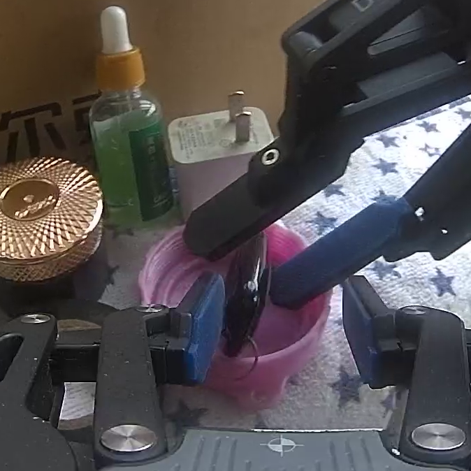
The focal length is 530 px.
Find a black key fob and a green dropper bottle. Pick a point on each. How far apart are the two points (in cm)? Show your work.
Black key fob: pixel (244, 298), depth ~ 14.7 cm
Green dropper bottle: pixel (129, 137), depth ~ 19.4 cm
Offset in the image plane ~ 6.8 cm
Depth offset = 19.4 - 14.7 = 4.7 cm
Distance = sqrt(offset in the image plane**2 + depth offset**2) = sqrt(6.8**2 + 4.7**2) = 8.3 cm
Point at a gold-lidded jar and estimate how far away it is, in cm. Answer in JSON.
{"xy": [31, 221], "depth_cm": 15.8}
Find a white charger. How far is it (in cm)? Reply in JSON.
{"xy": [213, 151], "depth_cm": 19.3}
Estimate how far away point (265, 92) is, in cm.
26.1
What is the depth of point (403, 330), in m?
0.10
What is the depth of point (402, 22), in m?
0.13
